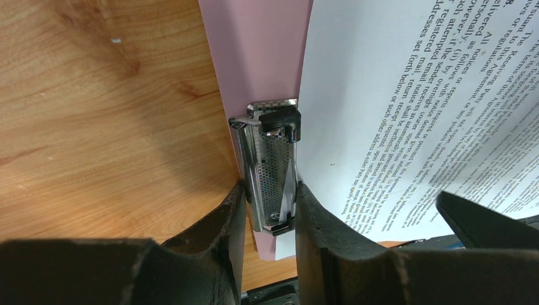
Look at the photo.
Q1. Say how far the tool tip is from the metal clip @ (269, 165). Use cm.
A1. 2.5 cm

